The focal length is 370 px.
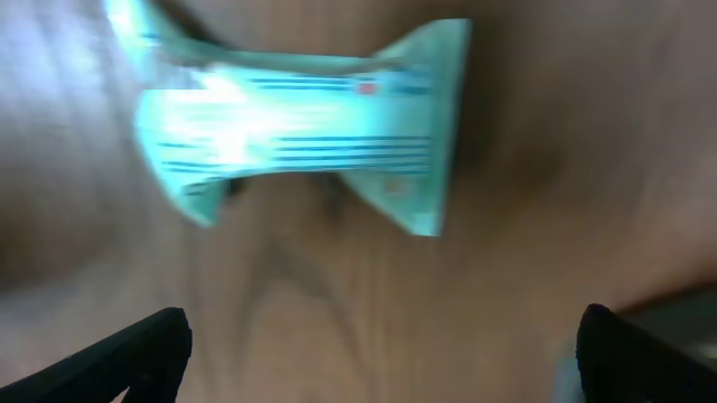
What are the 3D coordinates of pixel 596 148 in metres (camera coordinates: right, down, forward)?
(0.131, -0.030, 0.201)

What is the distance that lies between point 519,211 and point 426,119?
0.101 metres

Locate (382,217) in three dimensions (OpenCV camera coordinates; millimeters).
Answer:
(11, 8, 183)

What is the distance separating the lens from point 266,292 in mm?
182

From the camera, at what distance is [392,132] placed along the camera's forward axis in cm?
12.4

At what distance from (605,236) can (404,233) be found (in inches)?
5.41

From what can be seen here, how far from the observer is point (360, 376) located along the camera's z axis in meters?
0.219

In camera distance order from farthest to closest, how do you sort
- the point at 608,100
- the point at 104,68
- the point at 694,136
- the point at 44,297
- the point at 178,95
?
the point at 694,136 → the point at 608,100 → the point at 44,297 → the point at 104,68 → the point at 178,95

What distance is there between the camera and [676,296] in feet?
0.887

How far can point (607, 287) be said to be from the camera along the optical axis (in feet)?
0.809

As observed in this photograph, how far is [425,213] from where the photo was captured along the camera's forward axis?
0.498ft

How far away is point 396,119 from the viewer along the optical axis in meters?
0.124

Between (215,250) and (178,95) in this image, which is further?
(215,250)

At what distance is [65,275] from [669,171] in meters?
0.328

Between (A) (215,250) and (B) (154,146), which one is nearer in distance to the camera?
(B) (154,146)

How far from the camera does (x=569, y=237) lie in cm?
22.0

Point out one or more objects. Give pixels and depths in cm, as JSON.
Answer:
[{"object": "teal-and-white striped packet", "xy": [303, 133], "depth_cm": 11.2}]

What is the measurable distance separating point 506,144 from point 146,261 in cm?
18.0
